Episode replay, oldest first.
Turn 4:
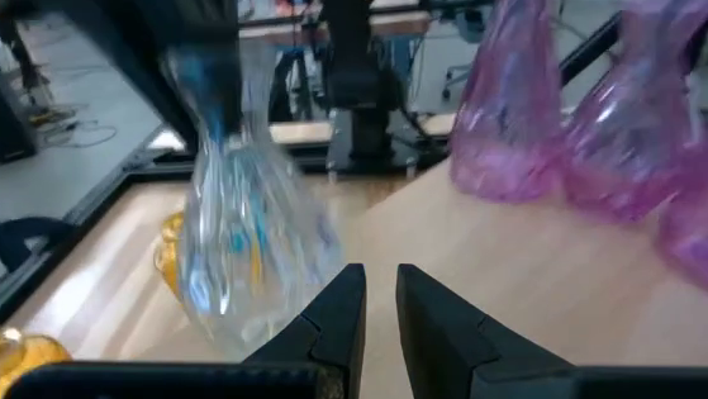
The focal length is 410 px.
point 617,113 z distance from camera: 0.199 m.
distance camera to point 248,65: 0.138 m.
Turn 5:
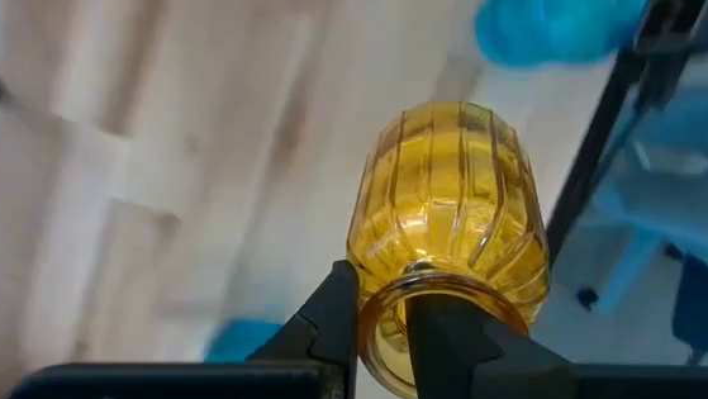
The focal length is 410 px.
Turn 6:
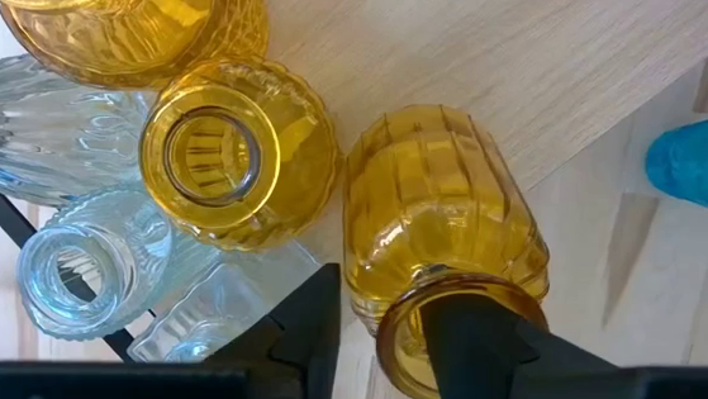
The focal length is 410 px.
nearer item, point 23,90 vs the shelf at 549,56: Point 23,90.
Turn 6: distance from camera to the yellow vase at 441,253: 0.097 m.
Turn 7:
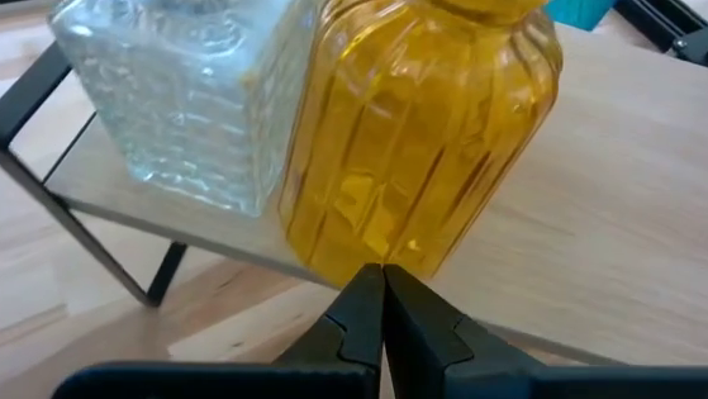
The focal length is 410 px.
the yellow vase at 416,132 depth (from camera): 0.095 m.
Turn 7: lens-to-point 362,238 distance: 0.123 m.
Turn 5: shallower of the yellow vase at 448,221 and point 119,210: The yellow vase at 448,221.
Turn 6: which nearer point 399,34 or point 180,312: Point 180,312.
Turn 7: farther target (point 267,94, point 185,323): Point 185,323.
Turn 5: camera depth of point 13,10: 0.235 m.
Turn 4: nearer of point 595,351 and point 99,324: Point 595,351.
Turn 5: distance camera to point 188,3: 0.254 m.
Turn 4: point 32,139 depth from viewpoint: 2.901 m.
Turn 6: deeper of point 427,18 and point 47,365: Point 427,18.
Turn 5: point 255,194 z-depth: 0.283 m.
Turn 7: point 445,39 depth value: 0.087 m.
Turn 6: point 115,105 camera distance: 0.137 m.
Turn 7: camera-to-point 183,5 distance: 0.099 m.
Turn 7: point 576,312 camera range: 0.160 m.
